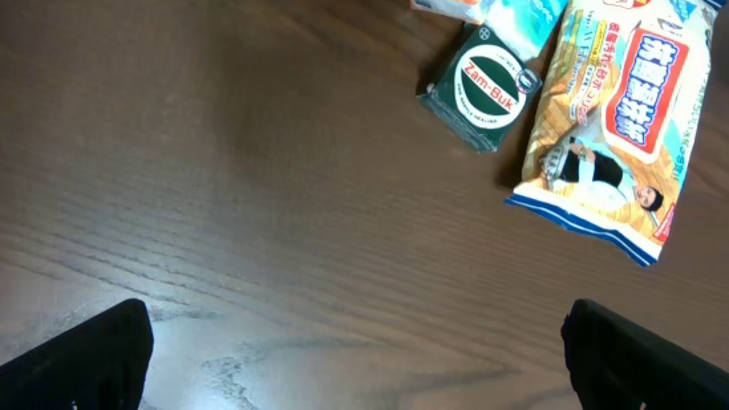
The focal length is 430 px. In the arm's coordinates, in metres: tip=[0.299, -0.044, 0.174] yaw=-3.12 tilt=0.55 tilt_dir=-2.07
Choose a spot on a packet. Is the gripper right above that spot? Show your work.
Packet: at (626, 80)
Going straight down, the gripper lands at: (266, 230)
Gap right in the picture ≈ 0.245 m
Gap up in the picture ≈ 0.104 m
Picture right, in the arm's axes = (cos(yaw), sin(yaw)) = (cos(-3.12), sin(-3.12)) = (-1.000, -0.022)
Picture up, in the arm's axes = (-sin(yaw), cos(yaw)) = (0.022, -1.000)
Move = gap right × picture right + gap up × picture up = 0.245 × (-1.000, -0.022) + 0.104 × (0.022, -1.000) = (-0.243, -0.109) m
New position = tip + move = (0.299, -0.044) + (-0.243, -0.109) = (0.056, -0.153) m
Length of the move = √((-0.243)² + (-0.109)²) = 0.266 m
Lined up (within 0.02 m)? 0.266 ≥ 0.02, so no
